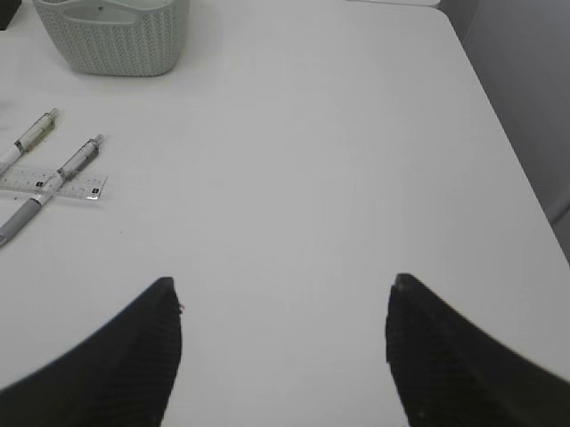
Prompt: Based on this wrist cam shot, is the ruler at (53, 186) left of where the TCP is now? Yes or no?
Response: yes

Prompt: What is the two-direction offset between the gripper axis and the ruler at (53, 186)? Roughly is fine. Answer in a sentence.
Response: In the tool frame, pointing the fingers straight at the ruler at (53, 186) calls for a shift of 20cm to the left and 8cm down.

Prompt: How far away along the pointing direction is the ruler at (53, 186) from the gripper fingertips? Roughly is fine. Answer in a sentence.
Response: The axial distance from the jaws to the ruler at (53, 186) is 27cm.

